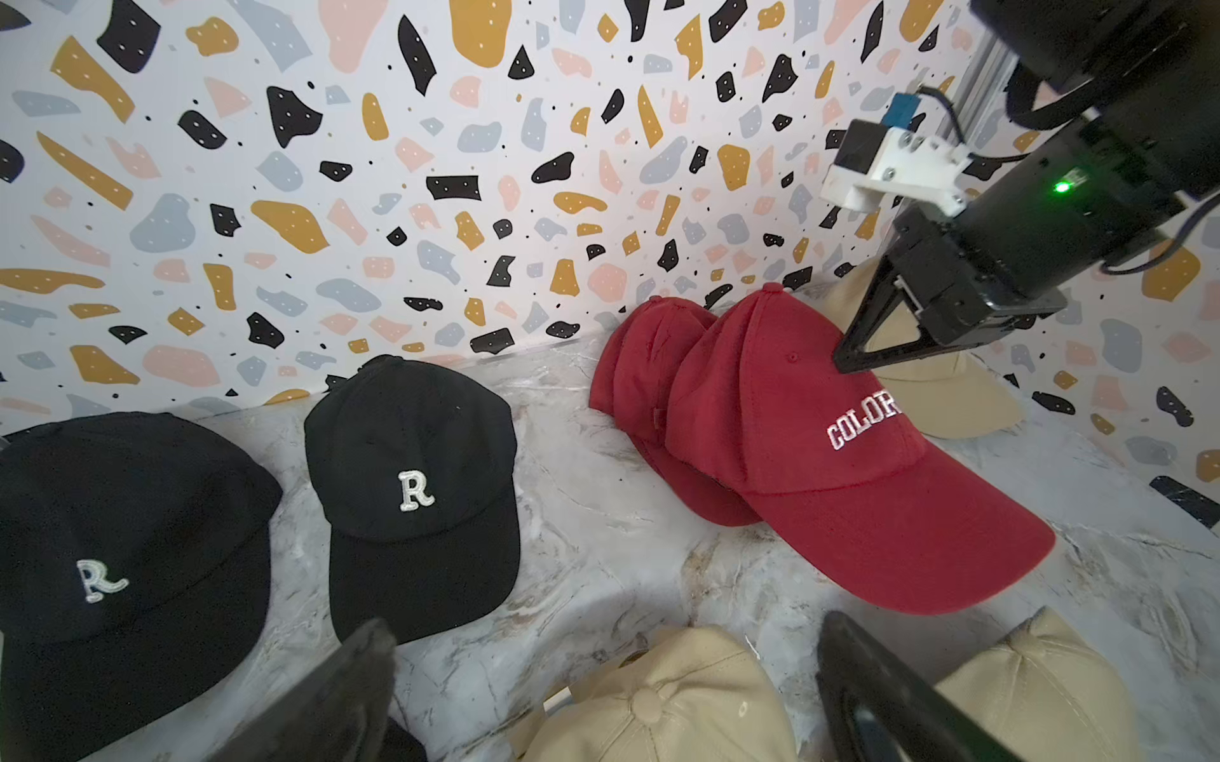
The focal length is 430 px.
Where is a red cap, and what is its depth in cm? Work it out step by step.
Location: (794, 432)
Opposite edges: (786, 539), (903, 415)
Size in pixels = √((903 − 786)² + (539 − 415)²) = 170 px
Real size ≈ 11.1 cm
Depth = focal length × real size ÷ size in pixels = 430 × 11.1 ÷ 170 = 28.1 cm
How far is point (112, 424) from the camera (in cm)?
34.9
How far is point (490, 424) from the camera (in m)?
0.420
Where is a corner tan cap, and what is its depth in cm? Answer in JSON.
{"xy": [955, 403], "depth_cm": 50.2}
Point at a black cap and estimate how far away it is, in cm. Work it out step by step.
Location: (408, 435)
Opposite edges: (397, 358), (440, 631)
Size in pixels = √((440 − 397)² + (631 − 358)²) = 276 px
Real size ≈ 22.0 cm
Depth = focal length × real size ÷ size in pixels = 430 × 22.0 ÷ 276 = 34.3 cm
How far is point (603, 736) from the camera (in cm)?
21.7
